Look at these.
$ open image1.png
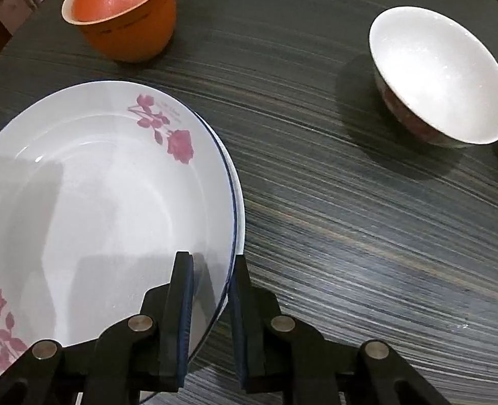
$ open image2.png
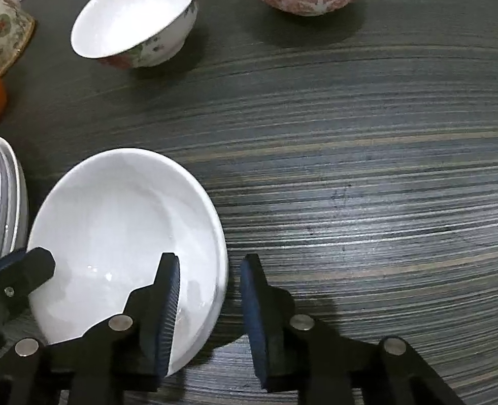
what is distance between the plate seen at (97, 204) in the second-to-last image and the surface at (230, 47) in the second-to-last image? 17.0 cm.
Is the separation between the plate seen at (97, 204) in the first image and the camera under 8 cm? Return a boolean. False
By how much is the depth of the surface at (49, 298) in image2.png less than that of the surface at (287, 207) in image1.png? 5.8 cm.
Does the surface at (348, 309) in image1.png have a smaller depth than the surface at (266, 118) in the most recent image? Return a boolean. True
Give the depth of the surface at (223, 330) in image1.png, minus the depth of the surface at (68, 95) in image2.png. -8.0 cm.
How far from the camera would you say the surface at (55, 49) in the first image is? 25.4 cm.
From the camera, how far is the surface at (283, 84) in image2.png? 20.9 cm.
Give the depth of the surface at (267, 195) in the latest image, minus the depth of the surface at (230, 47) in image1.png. -4.6 cm.
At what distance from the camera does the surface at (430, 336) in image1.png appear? 16.8 cm.
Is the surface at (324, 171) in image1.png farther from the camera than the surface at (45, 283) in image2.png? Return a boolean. True
